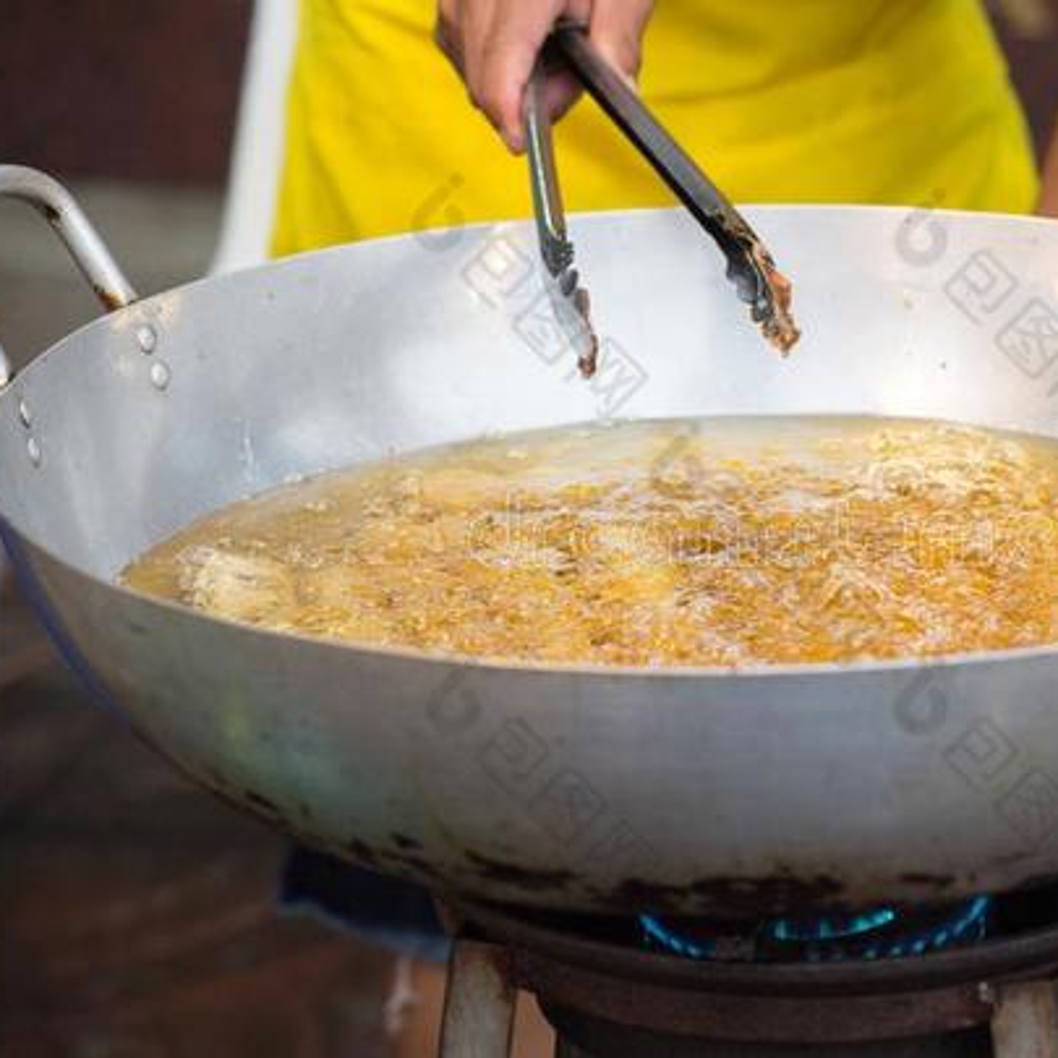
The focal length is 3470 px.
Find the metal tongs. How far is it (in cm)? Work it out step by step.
Location: (670, 171)
Edge pixels: (534, 69), (782, 351)
Apparent size = √((782 - 534)² + (351 - 69)²) = 376 px
Real size ≈ 16.1 cm
Distance from the camera = focal length × real size / apparent size = 3470 × 16.1 / 376 = 148.6 cm
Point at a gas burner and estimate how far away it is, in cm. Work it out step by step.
Location: (824, 933)
Edge pixels: (646, 944), (986, 926)
Apparent size = √((986 - 646)² + (944 - 926)²) = 340 px
Real size ≈ 13.0 cm
Distance from the camera = focal length × real size / apparent size = 3470 × 13.0 / 340 = 132.7 cm
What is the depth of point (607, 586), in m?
1.390
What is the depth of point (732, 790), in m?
1.165
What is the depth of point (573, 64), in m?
1.493
